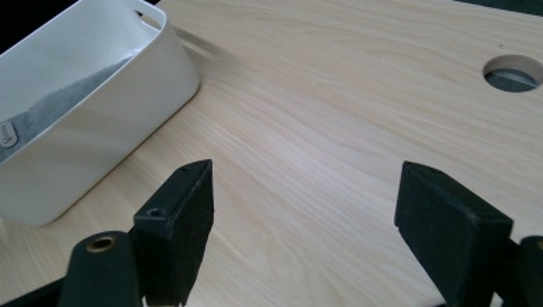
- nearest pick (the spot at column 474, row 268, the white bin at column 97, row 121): the spot at column 474, row 268
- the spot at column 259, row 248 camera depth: 26.3 cm
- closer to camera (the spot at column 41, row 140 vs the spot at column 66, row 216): the spot at column 41, row 140
